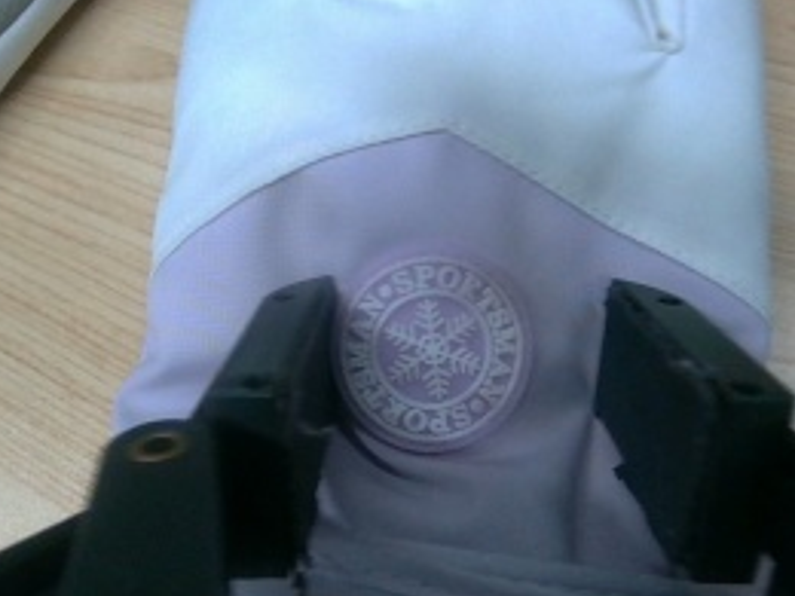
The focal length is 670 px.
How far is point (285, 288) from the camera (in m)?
0.09
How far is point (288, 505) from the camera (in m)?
0.07
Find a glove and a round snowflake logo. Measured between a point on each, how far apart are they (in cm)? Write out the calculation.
Glove: pixel (469, 126), depth ≈ 10.4 cm
Round snowflake logo: pixel (432, 349), depth ≈ 8.8 cm
Offset in the image plane ≈ 3.5 cm
Depth offset = 10.4 − 8.8 = 1.6 cm
Straight-line distance = √(offset in the image plane² + depth offset²) = √(3.5² + 1.6²) = 3.8 cm
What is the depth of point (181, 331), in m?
0.09
